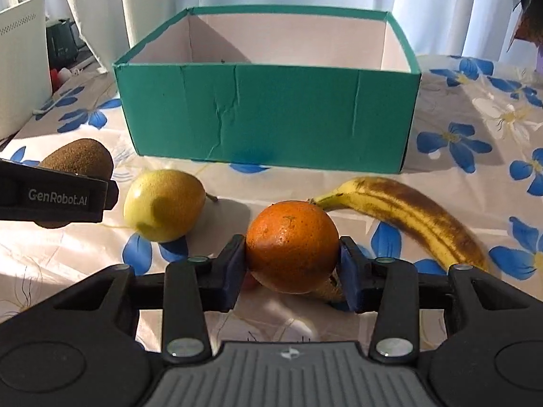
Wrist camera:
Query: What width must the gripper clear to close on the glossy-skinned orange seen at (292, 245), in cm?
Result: 3.4 centimeters.
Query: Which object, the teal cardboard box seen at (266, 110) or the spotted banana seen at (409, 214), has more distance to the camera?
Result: The teal cardboard box.
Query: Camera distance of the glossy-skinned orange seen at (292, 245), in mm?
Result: 121 millimeters.
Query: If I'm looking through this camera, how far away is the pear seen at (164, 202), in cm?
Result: 25.0 centimeters.
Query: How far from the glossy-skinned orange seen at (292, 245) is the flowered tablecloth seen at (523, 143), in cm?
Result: 40.4 centimeters.
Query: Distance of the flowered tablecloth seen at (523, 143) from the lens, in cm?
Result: 38.6 centimeters.
